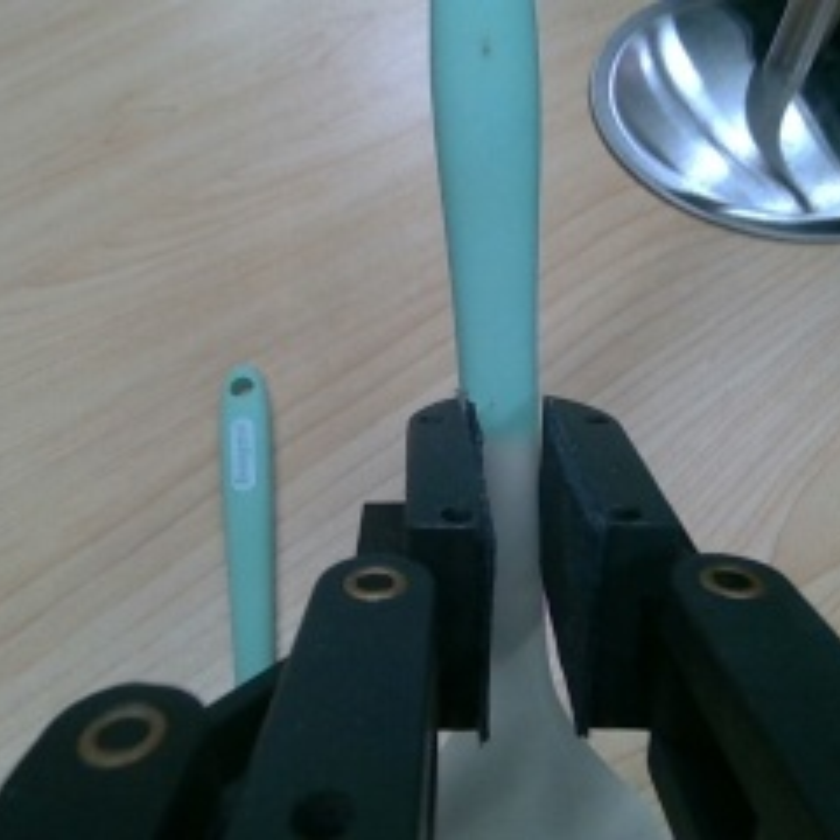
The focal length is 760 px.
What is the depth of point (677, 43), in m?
0.310
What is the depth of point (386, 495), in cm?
22.7
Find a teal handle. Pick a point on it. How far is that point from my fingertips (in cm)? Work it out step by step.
Where the fingertips would meet: pixel (493, 470), depth ≈ 11.4 cm
Teal handle: pixel (484, 61), depth ≈ 9.3 cm
Forward = object depth - fingertip depth = 9.3 - 11.4 = -2.1 cm
Right of the fingertips ≈ -0.3 cm
Down from the fingertips ≈ -5.2 cm
Total distance = √(forward² + right² + down²) = √((-2.1)² + (-0.3)² + (-5.2)²) = 5.6 cm
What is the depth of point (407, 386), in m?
0.245
